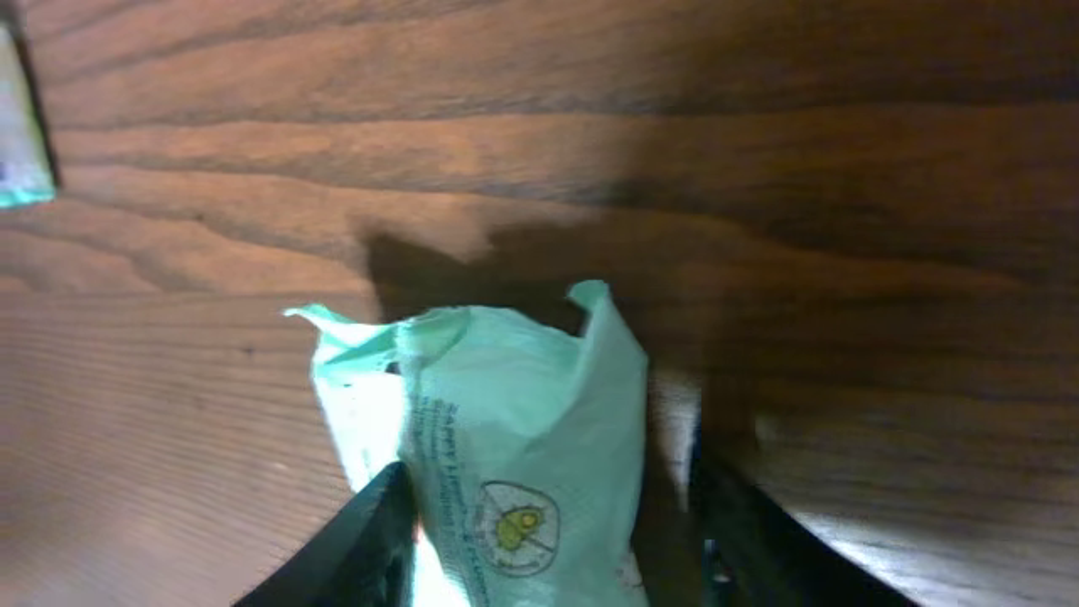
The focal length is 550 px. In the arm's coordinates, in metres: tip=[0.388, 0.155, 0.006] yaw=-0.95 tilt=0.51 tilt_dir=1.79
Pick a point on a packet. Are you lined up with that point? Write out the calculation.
Packet: at (506, 439)
Spot straight below the gripper: (533, 501)
Error right in the image ≈ 0.002 m
Error up in the image ≈ 0.018 m
Image right, in the arm's axes = (cos(yaw), sin(yaw)) = (cos(-0.95), sin(-0.95)) = (0.582, -0.813)
Image up, in the arm's axes = (-sin(yaw), cos(yaw)) = (0.813, 0.582)
Move = error right * image right + error up * image up = 0.002 * (0.582, -0.813) + 0.018 * (0.813, 0.582) = (0.016, 0.009) m
Target = tip + move = (0.388, 0.155) + (0.016, 0.009) = (0.404, 0.164) m
Length of the move = sqrt(0.016^2 + 0.009^2) = 0.018 m
Lined up (within 0.02 m)? 0.018 < 0.02, so yes
